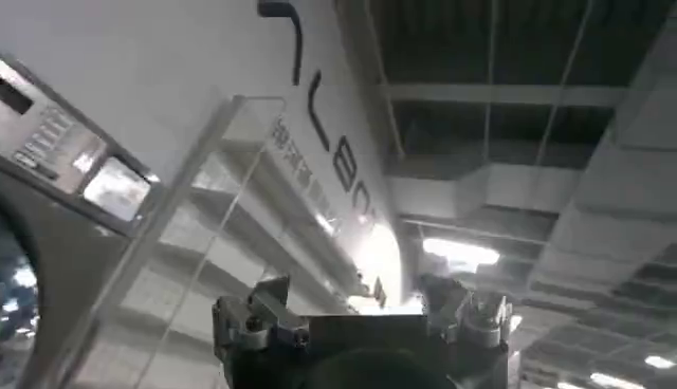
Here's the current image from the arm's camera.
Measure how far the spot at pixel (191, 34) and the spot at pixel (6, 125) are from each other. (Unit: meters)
1.66 m
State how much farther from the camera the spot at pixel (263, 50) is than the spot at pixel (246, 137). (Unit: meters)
0.39 m
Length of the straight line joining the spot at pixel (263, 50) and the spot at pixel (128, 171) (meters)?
2.06 m
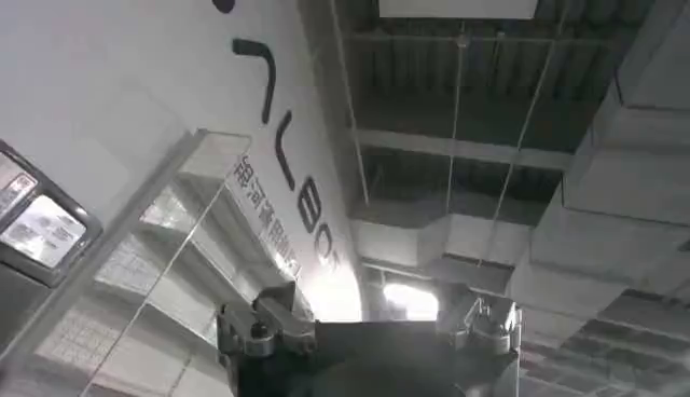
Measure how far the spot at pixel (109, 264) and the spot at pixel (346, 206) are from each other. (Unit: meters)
4.12 m
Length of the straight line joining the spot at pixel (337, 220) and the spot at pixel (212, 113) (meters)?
3.25 m
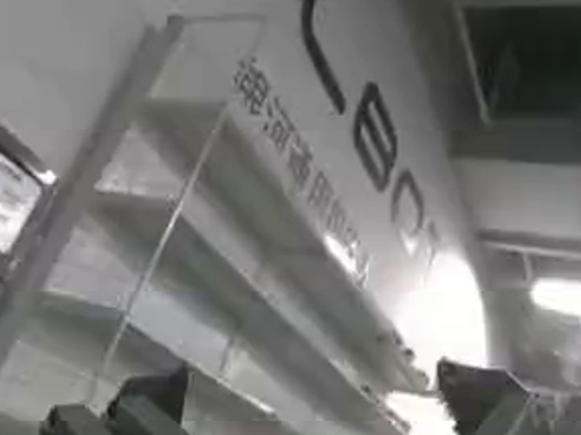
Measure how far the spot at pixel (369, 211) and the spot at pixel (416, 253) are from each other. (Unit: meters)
1.03 m
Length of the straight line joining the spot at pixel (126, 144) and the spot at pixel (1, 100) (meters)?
0.40 m
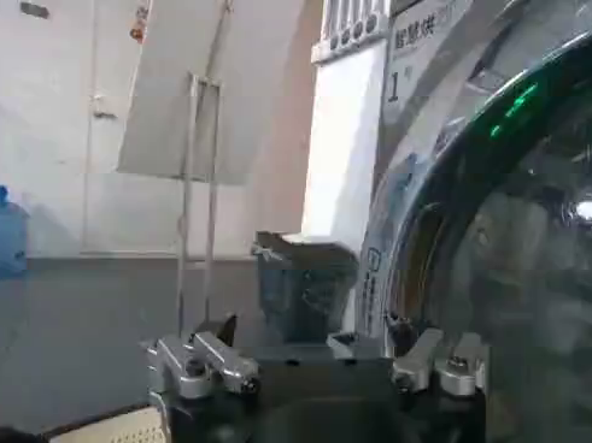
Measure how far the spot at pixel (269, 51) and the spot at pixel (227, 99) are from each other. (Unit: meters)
0.20 m
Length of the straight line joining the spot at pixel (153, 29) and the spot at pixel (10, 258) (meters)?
1.23 m
